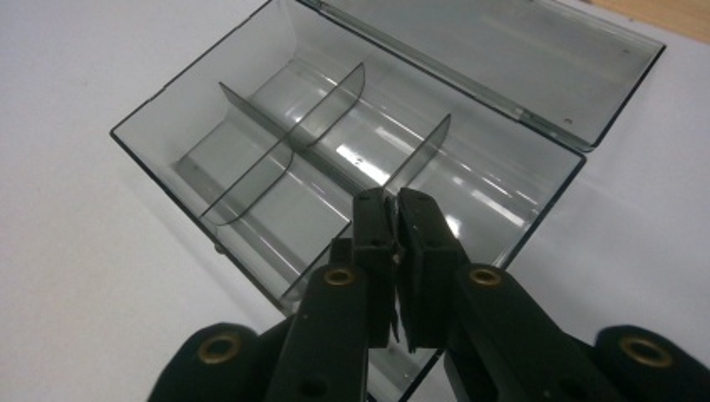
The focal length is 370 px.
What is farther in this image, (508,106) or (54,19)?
(54,19)

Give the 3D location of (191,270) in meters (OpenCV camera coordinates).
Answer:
(-0.086, 0.037, 0.193)

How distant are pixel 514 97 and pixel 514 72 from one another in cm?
1.9

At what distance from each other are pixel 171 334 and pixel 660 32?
0.326 m

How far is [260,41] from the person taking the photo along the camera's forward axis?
0.214 metres

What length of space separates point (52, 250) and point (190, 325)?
0.334 feet

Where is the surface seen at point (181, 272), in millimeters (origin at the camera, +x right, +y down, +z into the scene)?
(-92, 38, 193)

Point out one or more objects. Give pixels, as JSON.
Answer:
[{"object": "box", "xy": [277, 143]}]

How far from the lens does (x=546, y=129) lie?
0.496ft

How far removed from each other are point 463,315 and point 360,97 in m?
0.175

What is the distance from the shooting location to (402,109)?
8.44 inches

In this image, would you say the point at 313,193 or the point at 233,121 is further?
the point at 233,121

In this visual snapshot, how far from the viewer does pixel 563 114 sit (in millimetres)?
201

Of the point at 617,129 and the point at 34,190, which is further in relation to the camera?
the point at 34,190

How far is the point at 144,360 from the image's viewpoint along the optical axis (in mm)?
177

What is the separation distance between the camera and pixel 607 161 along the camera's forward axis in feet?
0.622

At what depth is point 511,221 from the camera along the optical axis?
18.0cm

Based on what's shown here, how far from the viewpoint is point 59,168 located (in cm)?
23.3
